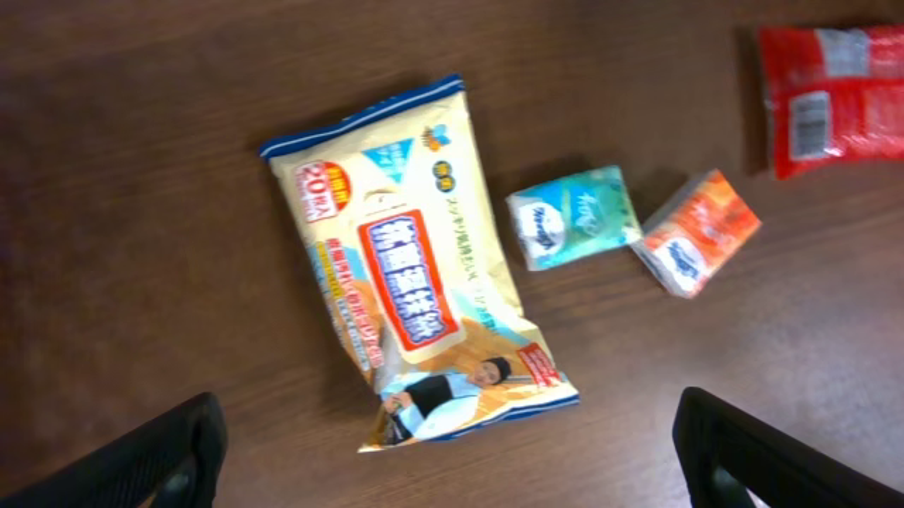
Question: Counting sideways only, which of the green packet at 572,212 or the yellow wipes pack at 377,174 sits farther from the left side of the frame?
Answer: the green packet

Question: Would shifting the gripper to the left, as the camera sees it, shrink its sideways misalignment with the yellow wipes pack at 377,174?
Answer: yes

